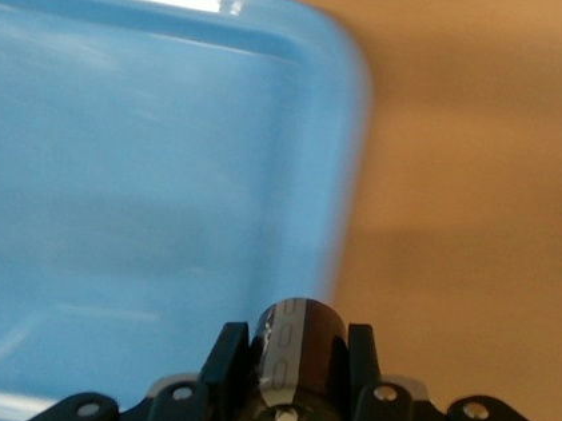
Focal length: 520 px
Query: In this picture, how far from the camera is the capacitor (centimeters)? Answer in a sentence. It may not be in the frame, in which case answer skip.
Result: It's 13.1cm away.
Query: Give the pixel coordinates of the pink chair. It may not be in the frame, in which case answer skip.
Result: skip
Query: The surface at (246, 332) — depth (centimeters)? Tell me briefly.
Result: About 16.4cm from the camera.
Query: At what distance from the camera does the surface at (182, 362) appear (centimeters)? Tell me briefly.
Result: About 28.0cm.
